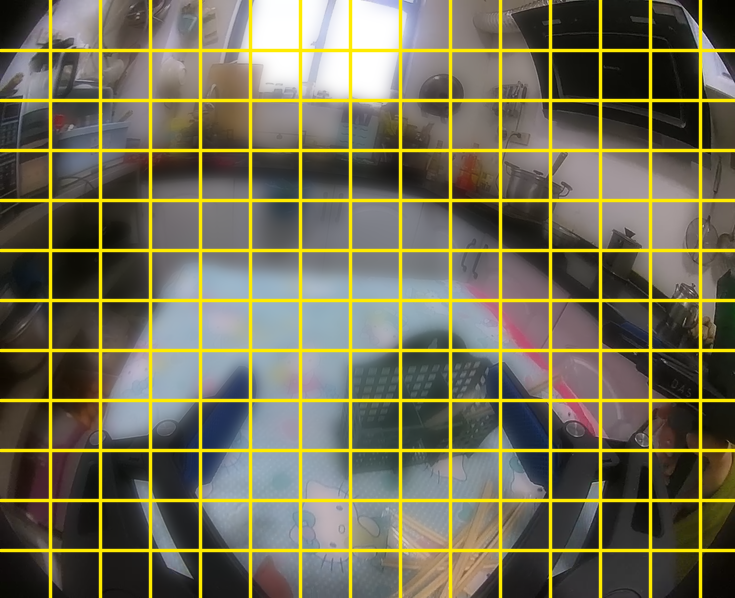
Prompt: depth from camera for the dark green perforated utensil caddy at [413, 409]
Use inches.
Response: I'd say 10.2 inches.

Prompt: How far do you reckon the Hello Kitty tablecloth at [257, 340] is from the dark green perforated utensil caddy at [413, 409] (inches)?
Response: Straight line: 11.4 inches.

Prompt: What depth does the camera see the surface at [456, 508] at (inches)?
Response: Roughly 9.8 inches.

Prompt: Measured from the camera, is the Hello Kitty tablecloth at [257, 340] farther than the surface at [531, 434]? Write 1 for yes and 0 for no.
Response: 1

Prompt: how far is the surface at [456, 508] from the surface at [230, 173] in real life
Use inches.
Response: ~46.5 inches

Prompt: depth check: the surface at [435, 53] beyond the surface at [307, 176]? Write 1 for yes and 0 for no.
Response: 1

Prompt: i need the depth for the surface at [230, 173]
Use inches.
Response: It's 37.0 inches away.

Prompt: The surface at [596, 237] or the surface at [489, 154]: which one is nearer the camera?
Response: Closer: the surface at [596, 237]

